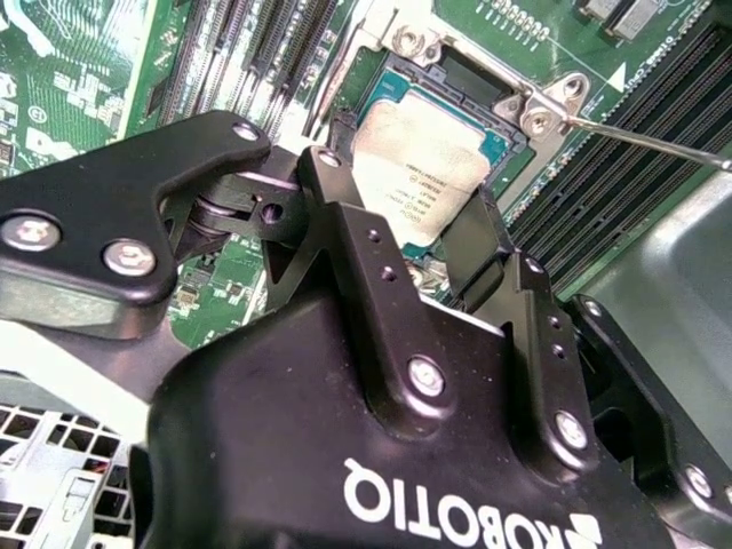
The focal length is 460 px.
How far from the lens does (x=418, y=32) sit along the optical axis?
121 mm

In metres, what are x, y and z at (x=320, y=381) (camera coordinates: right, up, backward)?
(-0.007, -0.018, -0.071)

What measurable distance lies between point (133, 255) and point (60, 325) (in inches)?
0.57

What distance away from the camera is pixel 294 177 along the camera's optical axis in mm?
119

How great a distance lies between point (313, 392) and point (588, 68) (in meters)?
0.12

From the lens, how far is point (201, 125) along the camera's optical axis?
10.7cm

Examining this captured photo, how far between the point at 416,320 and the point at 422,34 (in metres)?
0.08

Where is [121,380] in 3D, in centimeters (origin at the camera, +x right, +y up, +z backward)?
(-3.6, -1.7, -6.8)

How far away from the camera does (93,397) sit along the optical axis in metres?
0.07

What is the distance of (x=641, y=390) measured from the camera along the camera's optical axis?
0.357 ft

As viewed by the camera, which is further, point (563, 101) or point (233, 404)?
point (563, 101)

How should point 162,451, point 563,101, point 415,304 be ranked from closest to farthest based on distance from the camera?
point 162,451 < point 415,304 < point 563,101

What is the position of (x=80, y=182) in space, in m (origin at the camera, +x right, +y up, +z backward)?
(-0.048, 0.015, -0.076)

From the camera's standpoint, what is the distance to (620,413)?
11.3cm

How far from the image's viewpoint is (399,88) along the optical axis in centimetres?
12.8

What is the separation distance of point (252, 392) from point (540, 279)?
0.284ft

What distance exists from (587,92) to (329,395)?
120 millimetres

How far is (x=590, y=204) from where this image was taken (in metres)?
0.15

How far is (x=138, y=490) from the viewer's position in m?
0.07

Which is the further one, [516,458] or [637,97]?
[637,97]

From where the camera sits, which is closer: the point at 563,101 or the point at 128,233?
the point at 128,233

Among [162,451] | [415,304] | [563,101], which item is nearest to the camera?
[162,451]

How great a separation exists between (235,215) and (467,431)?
77 millimetres
